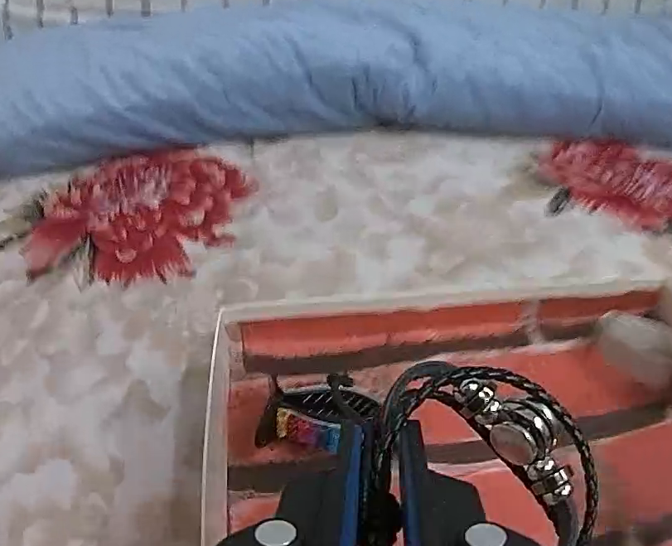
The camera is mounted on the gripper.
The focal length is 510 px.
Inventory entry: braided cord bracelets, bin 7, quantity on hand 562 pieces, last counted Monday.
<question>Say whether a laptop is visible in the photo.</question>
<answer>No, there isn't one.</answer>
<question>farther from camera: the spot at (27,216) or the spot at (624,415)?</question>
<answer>That's the spot at (27,216).</answer>
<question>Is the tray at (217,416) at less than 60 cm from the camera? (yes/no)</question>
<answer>Yes.</answer>
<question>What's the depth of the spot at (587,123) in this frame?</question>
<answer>Maybe 60.8 cm.</answer>
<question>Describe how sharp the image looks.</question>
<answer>Somewhat soft and grainy</answer>
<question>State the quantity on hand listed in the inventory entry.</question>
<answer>562 pieces</answer>
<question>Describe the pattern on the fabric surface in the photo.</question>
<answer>Red flowers on mottled cream and beige</answer>
